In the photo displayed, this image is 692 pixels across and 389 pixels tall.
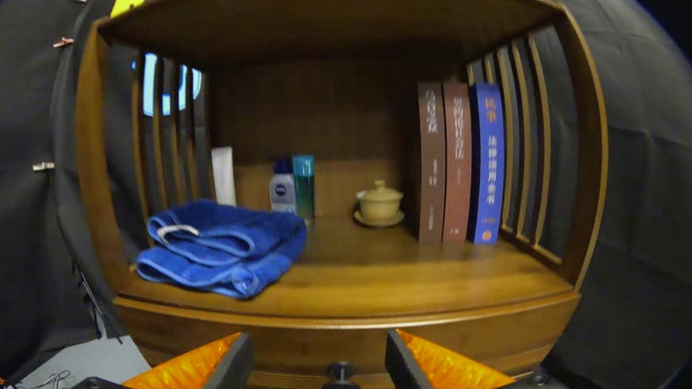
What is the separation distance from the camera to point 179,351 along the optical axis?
229 mm

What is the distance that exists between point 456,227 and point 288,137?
36.4cm

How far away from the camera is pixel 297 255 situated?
361 millimetres

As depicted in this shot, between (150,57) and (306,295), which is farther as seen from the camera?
(150,57)

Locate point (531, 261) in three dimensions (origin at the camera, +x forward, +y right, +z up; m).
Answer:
(0.309, 0.246, -0.092)

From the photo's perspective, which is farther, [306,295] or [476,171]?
[476,171]

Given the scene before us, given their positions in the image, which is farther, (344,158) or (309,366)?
(344,158)

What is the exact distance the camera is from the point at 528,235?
1.163 ft

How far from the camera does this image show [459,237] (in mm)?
409

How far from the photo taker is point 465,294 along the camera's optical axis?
0.25m

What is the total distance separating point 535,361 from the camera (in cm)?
23.1

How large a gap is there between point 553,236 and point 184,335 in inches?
18.98

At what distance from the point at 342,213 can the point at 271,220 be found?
239 mm

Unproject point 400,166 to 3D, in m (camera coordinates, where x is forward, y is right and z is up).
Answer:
(0.556, 0.108, 0.063)

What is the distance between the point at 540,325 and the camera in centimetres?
22.1

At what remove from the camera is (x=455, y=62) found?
0.50 m

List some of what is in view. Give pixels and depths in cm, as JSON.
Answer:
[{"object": "white tube", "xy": [224, 175], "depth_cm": 48.1}, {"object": "small dark round knob", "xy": [340, 373], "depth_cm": 21.8}, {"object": "lidded ceramic cup", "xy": [379, 202], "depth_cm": 46.8}, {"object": "folded blue towel", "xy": [222, 245], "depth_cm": 28.7}]

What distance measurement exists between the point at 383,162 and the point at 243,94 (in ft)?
1.07
